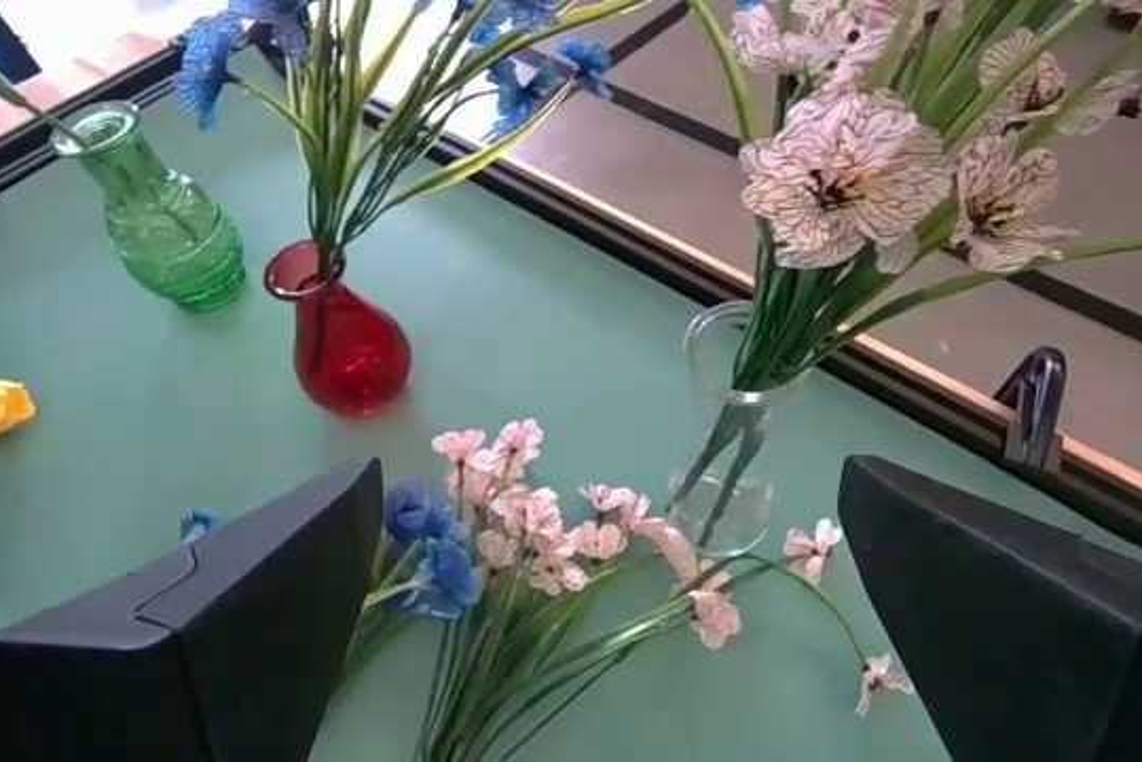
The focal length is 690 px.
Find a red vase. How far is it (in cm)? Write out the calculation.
Position in the image: (352, 350)
Endpoints: (272, 260), (387, 402)
Size in pixels = √((387 − 272)² + (402 − 260)²) = 183 px
Real size ≈ 10.1 cm
Depth = focal length × real size / size in pixels = 690 × 10.1 / 183 = 38.1 cm
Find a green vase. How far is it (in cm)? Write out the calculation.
Position in the image: (170, 225)
Endpoints: (113, 240), (188, 177)
Size in pixels = √((188 − 113)² + (240 − 177)²) = 98 px
Real size ≈ 6.0 cm
Depth = focal length × real size / size in pixels = 690 × 6.0 / 98 = 42.2 cm
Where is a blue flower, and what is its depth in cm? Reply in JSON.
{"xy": [197, 56], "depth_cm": 22.3}
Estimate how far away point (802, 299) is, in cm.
19.7
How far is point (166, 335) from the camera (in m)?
0.471
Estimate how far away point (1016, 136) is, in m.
0.137
